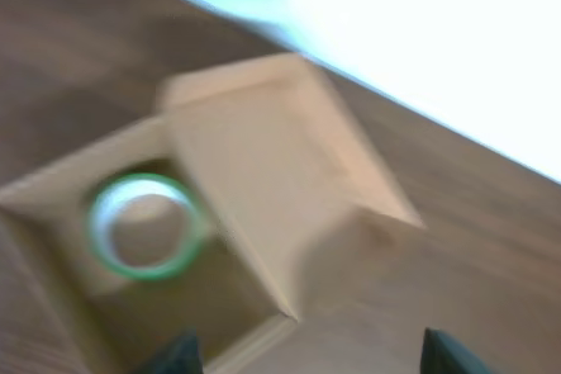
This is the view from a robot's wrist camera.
So how far away from us is the green tape roll in this picture?
Options: 11.7cm | 20.8cm | 36.9cm
36.9cm
Can I get the width of the green tape roll?
Options: 6.3cm | 10.4cm
10.4cm
